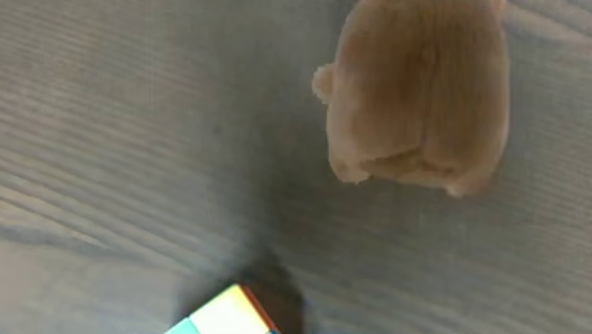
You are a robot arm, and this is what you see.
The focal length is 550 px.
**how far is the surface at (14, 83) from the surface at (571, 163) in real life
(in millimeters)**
Measured point to point, the surface at (571, 163) and the surface at (14, 83) are 309 mm apart.

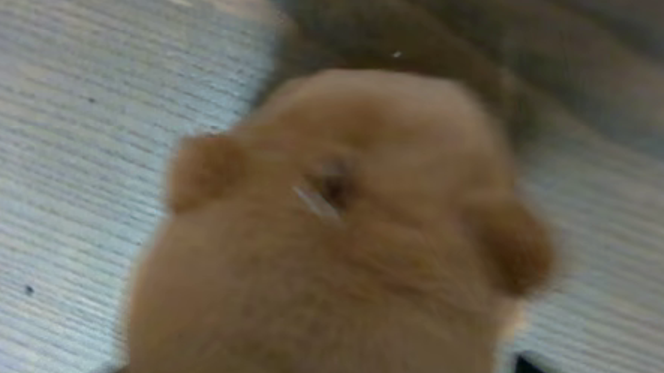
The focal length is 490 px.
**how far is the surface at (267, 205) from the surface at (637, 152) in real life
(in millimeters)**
Measured point to point, the surface at (637, 152) and the surface at (267, 205) are 97 mm apart.

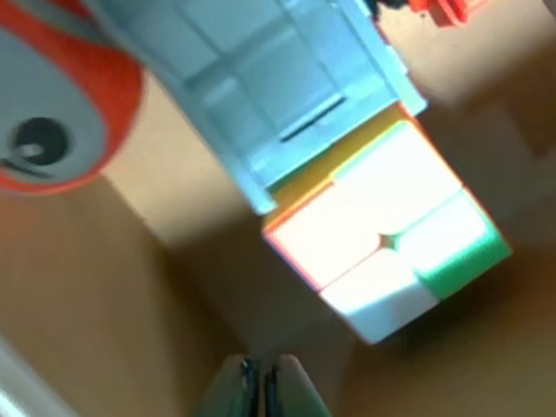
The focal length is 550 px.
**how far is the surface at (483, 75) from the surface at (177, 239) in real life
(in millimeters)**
Measured point to point, the surface at (177, 239) and the surface at (483, 75) are 123 mm apart.

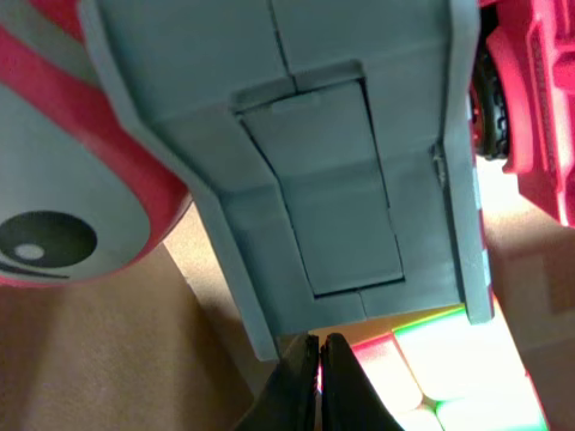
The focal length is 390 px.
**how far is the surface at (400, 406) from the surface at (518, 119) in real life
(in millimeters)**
Measured point to point, the surface at (518, 119) and the surface at (400, 406) are 78 mm apart.

